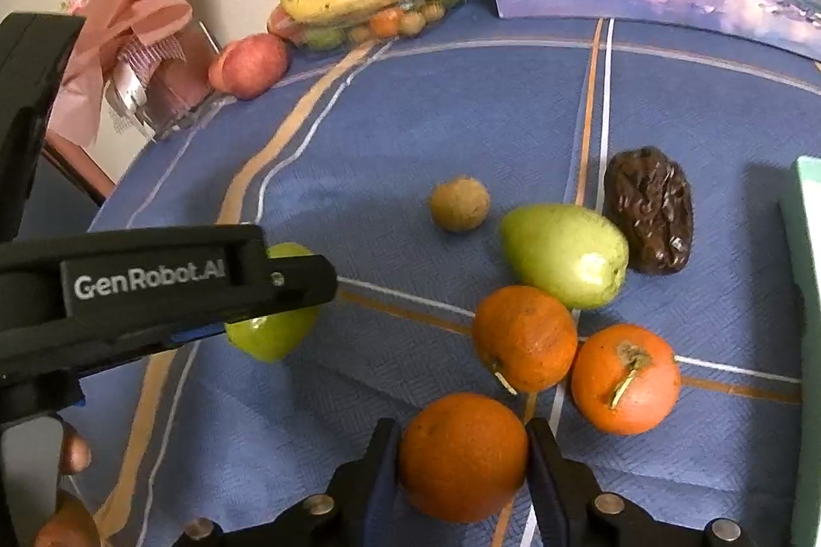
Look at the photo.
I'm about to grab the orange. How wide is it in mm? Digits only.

35

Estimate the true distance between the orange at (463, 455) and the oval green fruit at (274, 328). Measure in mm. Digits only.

85

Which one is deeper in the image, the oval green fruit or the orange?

oval green fruit

